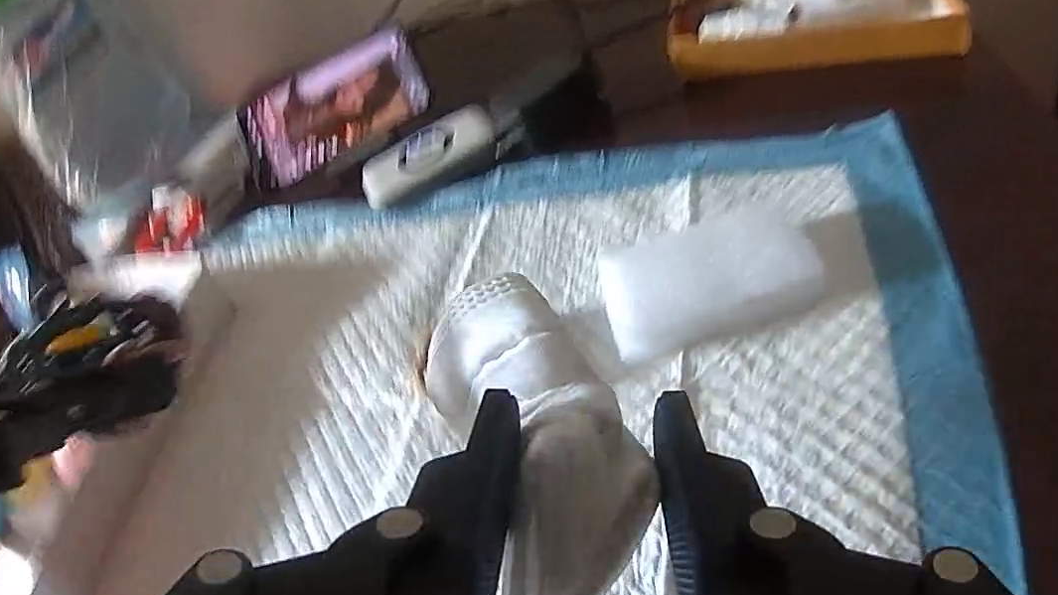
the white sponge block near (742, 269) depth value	243 millimeters
